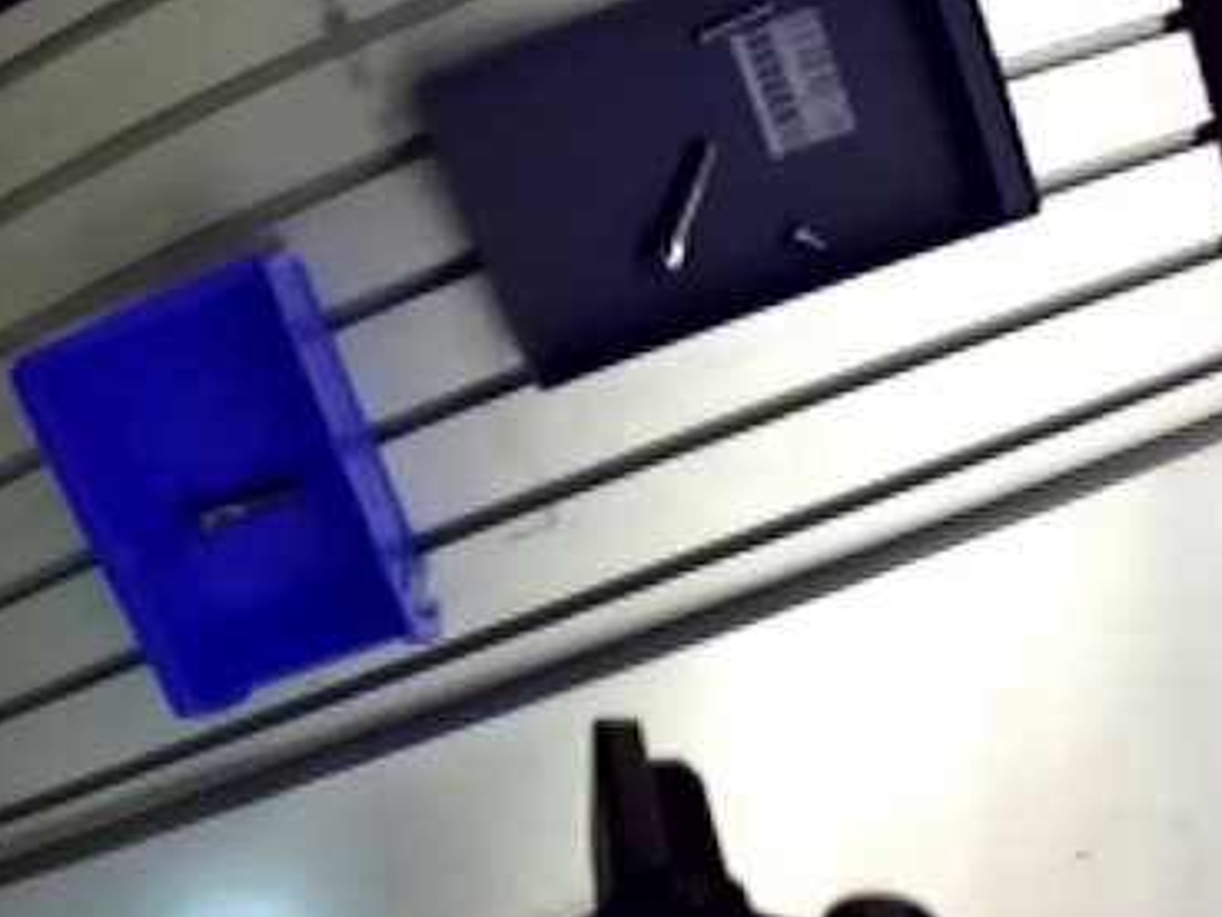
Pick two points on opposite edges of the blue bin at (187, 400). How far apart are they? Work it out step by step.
Actual span ≈ 15.9 cm
Opposite edges: (150, 305), (303, 669)
Apparent span = √((303 − 150)² + (669 − 305)²) = 395 px
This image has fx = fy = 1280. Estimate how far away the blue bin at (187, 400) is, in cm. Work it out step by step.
Depth = focal length × actual span / apparent span = 1280 × 15.9 / 395 = 51.5 cm
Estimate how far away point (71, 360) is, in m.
0.46
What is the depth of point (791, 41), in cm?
43.9
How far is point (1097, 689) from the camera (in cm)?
54.2
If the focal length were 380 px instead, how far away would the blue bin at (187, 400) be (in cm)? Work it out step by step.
Depth = focal length × actual span / apparent span = 380 × 15.9 / 395 = 15.3 cm
